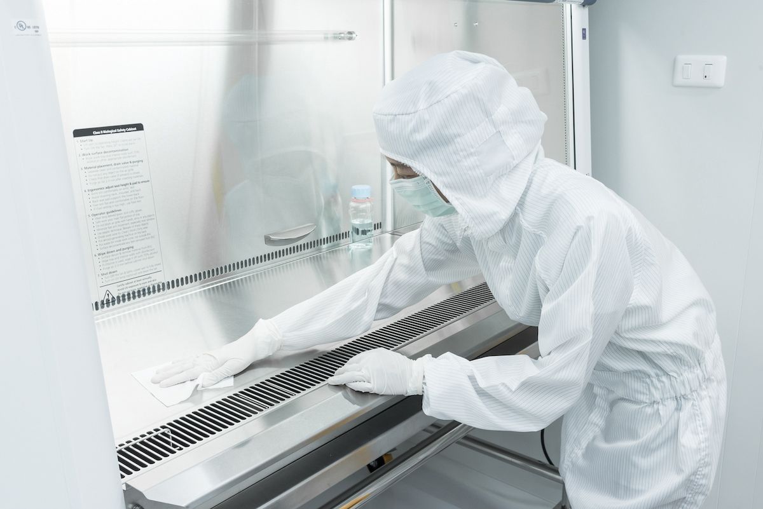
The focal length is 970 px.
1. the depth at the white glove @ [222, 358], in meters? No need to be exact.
1.6 metres
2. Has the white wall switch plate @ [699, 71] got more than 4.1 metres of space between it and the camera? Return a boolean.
False
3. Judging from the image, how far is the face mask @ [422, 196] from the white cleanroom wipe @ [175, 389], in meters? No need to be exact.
0.5 metres
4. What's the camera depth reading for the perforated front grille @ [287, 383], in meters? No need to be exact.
1.5 metres
